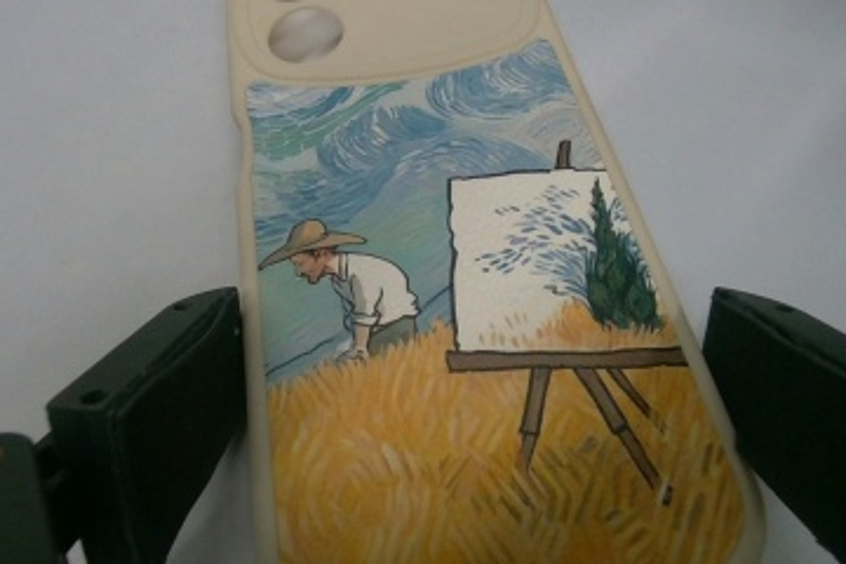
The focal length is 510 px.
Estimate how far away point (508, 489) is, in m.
0.072
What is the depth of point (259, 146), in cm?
11.0
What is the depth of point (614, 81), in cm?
13.5
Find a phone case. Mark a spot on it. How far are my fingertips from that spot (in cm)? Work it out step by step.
Where the fingertips would meet: pixel (460, 315), depth ≈ 11.4 cm
Phone case: pixel (489, 426), depth ≈ 7.5 cm
Ahead = object depth − fingertip depth = 7.5 − 11.4 = -3.9 cm
Right of the fingertips ≈ 0.1 cm
Down from the fingertips ≈ 1.4 cm
Distance = √(ahead² + right² + down²) = √((-3.9)² + 0.1² + 1.4²) = 4.1 cm
